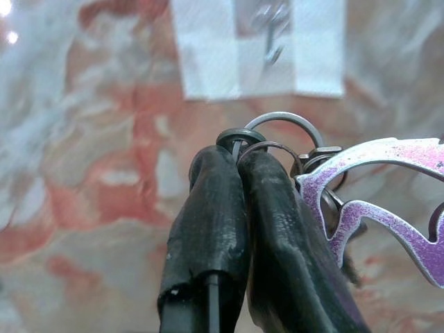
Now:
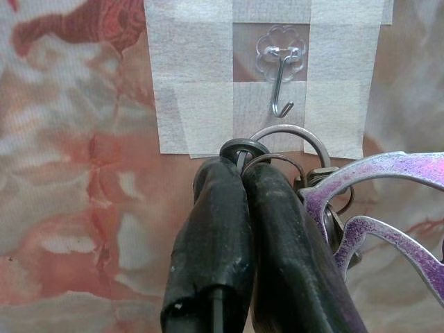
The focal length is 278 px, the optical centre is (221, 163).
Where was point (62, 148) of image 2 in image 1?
[113, 98]
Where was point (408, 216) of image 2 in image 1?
hidden
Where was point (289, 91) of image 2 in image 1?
[279, 43]
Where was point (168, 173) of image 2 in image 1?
[192, 114]
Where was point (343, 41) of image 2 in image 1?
[318, 0]
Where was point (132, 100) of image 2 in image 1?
[163, 58]
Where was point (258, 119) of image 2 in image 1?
[258, 67]
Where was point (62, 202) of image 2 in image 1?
[114, 143]
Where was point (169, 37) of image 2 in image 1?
[187, 7]
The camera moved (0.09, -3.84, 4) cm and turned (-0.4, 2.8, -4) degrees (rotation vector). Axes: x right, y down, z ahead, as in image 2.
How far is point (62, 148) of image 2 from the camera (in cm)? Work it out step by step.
Same point in image 1: (113, 98)
Lens distortion: small
Without the rotation = (113, 98) rotated by (0.4, -2.8, 4) degrees = (102, 87)
Shift in y = 87 - 148 = -61 px
Pixels from centre = 87 - 163 = -76 px
Depth = (focal length * move down - pixels from centre * move ahead) / shift = (278 * (-3.84) - (-76) * 4) / (-61) = (-1067.52 - (-304)) / (-61) = -763.52 / (-61) = 12.5 cm
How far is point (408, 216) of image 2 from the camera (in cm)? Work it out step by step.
Same point in image 1: hidden, so can't triangulate
Depth by eye: about 16.9 cm
